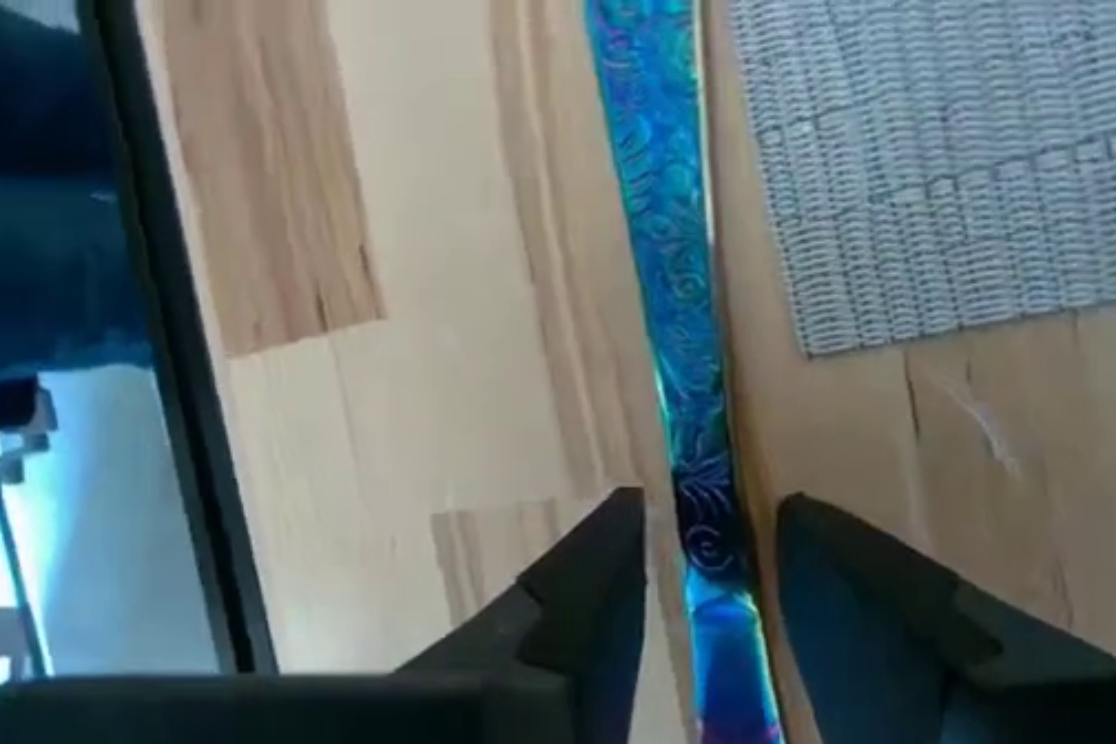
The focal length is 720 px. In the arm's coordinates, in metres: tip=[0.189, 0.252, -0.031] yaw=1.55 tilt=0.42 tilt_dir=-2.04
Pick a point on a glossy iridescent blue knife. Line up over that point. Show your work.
Glossy iridescent blue knife: at (749, 718)
Where the gripper would land: (724, 523)
Gap right in the image ≈ 0.006 m
Gap up in the image ≈ -0.028 m
Image right, in the arm's axes = (cos(yaw), sin(yaw)) = (cos(1.55), sin(1.55)) = (0.021, 1.000)
Image up, in the arm's axes = (-sin(yaw), cos(yaw)) = (-1.000, 0.021)
Move = gap right × image right + gap up × image up = 0.006 × (0.021, 1.000) + (-0.028) × (-1.000, 0.021) = (0.028, 0.005) m
New position = tip + move = (0.189, 0.252) + (0.028, 0.005) = (0.217, 0.257) m
Distance to move = √(0.028² + 0.005²) = 0.028 m
Lined up before the move (within 0.02 m)? 0.028 ≥ 0.02, so no
